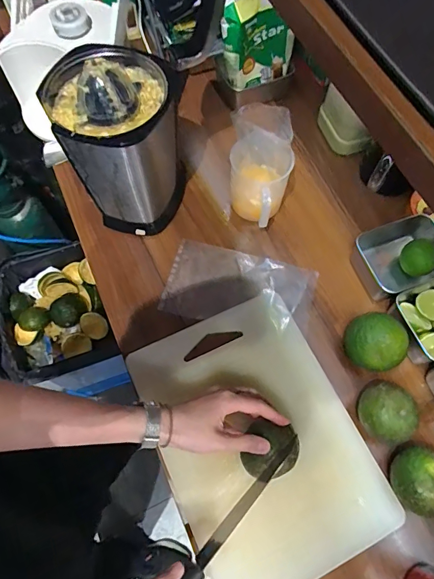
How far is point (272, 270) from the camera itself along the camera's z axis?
636mm

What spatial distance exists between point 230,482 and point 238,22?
69.2 cm

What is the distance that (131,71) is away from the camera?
1.754 feet

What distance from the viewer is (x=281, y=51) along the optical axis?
2.353ft

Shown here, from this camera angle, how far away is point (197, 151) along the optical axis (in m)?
0.741

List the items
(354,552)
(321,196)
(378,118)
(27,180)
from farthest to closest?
1. (27,180)
2. (321,196)
3. (378,118)
4. (354,552)

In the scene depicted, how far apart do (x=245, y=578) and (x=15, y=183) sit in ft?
3.105

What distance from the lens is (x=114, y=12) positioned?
61.5cm

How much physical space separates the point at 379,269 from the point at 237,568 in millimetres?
475

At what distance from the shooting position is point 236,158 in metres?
0.605

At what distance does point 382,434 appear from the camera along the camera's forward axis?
497 mm

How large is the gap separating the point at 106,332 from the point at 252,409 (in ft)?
2.261

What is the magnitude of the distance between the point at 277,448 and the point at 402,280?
1.164ft

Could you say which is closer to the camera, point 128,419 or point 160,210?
point 128,419

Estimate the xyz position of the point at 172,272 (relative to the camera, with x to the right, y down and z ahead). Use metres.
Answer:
(-0.071, -0.028, 0.644)

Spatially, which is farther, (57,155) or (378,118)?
(378,118)

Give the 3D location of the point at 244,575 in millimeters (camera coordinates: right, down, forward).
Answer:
(33, 342, 482)

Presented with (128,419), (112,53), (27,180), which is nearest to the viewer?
(128,419)

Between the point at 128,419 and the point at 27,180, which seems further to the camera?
the point at 27,180

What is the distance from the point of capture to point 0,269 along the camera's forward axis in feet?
3.570

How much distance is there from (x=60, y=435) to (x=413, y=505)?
16.22 inches

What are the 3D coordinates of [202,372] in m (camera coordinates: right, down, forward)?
(-0.021, 0.118, 0.574)

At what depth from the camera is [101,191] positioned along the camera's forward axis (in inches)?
22.69
